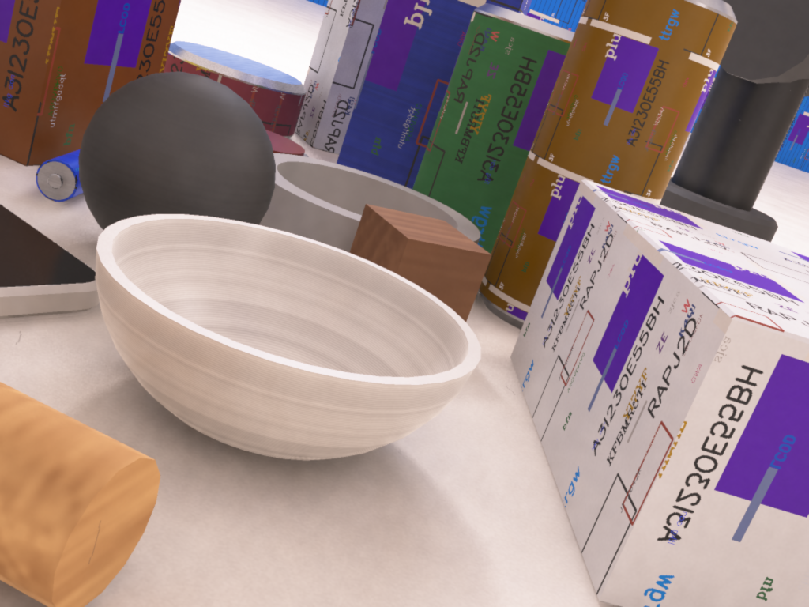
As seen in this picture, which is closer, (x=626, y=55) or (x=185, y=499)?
(x=185, y=499)

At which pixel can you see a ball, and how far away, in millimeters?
[176, 152], 255 millimeters

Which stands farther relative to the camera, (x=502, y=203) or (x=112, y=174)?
(x=502, y=203)

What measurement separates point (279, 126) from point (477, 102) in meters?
0.164

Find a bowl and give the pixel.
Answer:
(281,318)

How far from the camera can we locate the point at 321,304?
0.809ft

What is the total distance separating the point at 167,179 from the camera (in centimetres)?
25.5

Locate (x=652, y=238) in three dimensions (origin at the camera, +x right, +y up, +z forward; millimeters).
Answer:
(60, 16, 224)

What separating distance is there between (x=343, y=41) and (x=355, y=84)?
2.6cm

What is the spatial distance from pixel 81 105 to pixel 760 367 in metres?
0.274

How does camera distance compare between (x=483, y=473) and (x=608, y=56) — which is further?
(x=608, y=56)

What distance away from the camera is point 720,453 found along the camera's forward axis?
178 mm

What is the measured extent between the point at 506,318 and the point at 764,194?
54.01 inches

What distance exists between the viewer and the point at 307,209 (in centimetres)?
32.6

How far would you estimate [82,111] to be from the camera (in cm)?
35.1

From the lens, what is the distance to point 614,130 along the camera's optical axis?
322 millimetres

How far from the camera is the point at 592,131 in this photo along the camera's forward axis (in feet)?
1.066

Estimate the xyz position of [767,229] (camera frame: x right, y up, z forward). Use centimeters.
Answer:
(28.9, 5.9, 73.2)

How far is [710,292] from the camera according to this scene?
0.183 metres
